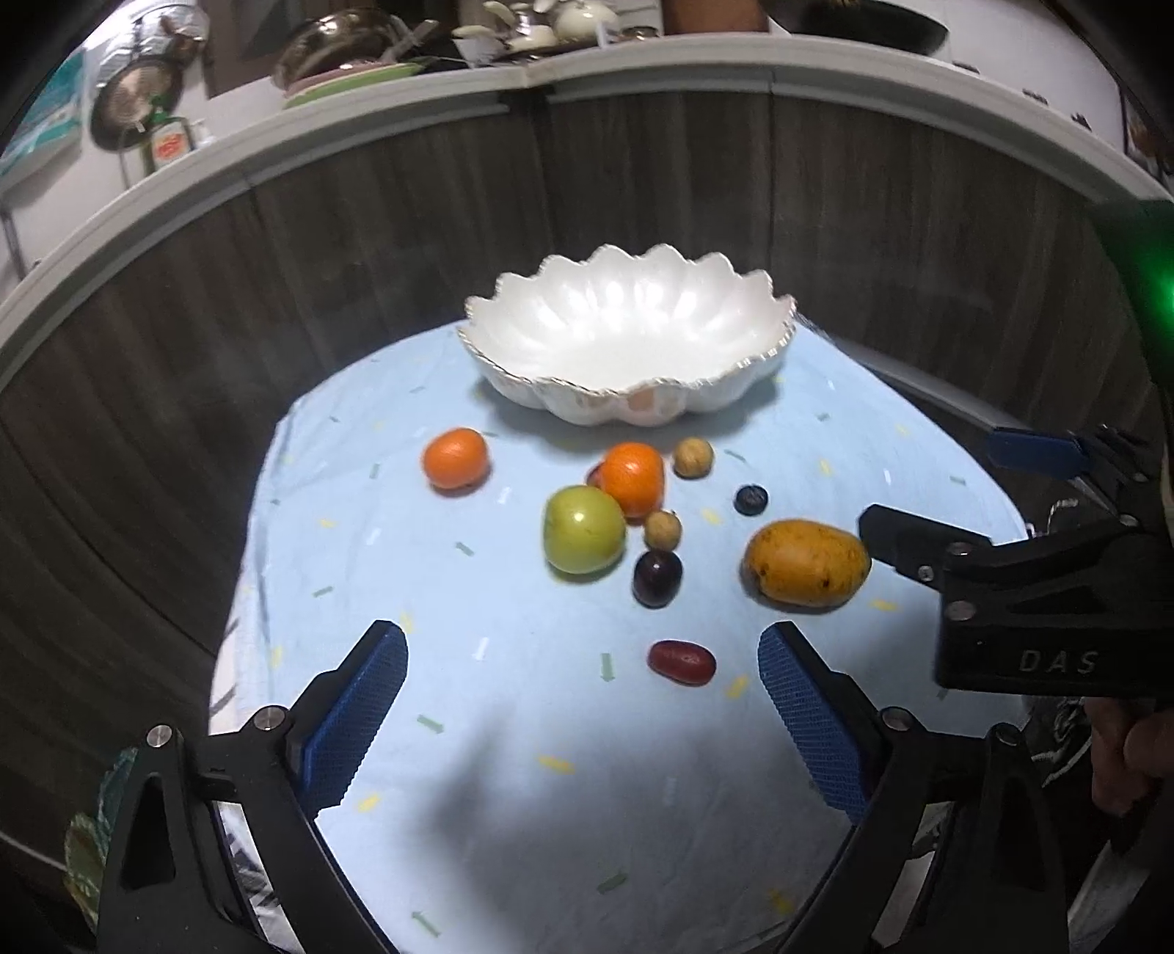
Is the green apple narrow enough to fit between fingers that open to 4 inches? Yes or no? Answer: Yes.
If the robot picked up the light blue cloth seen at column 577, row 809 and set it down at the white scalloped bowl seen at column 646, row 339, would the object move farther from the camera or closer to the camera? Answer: Farther.
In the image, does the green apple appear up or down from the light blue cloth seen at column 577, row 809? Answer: Up.
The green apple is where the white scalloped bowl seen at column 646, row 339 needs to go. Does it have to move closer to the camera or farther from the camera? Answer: Closer.
